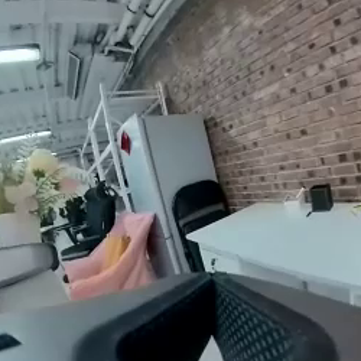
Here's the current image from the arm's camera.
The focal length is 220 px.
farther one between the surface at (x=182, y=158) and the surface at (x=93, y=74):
surface at (x=93, y=74)
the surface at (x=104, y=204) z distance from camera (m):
2.09
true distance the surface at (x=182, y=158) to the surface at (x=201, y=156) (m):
0.16
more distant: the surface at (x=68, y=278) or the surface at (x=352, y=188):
surface at (x=68, y=278)
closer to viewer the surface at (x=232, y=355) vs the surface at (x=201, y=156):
surface at (x=232, y=355)
